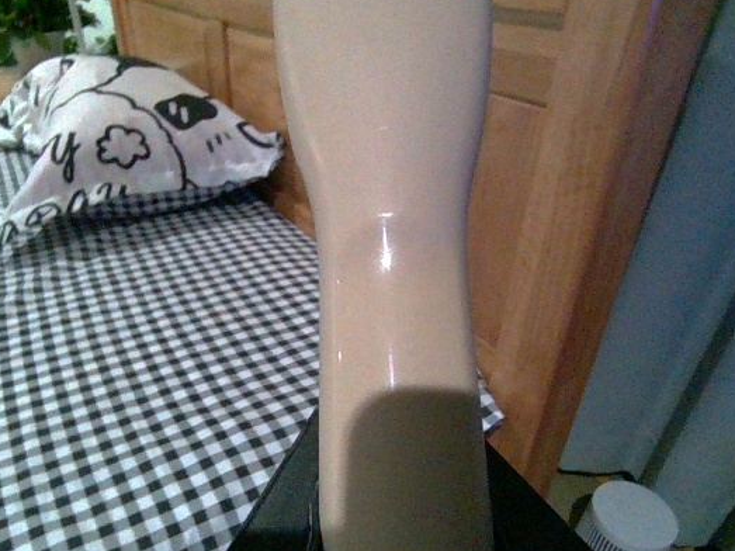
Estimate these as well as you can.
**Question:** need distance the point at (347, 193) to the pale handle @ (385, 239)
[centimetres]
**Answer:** Best guess: 1.1 centimetres.

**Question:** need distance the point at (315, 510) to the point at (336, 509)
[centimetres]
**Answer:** Best guess: 0.3 centimetres.

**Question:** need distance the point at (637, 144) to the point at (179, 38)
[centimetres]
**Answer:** Best guess: 79.2 centimetres.

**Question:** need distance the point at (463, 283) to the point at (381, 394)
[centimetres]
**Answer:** Best guess: 2.2 centimetres.

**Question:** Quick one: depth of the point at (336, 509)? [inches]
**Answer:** Depth: 2.7 inches.

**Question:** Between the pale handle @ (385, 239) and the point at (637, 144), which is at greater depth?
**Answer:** It's the point at (637, 144).

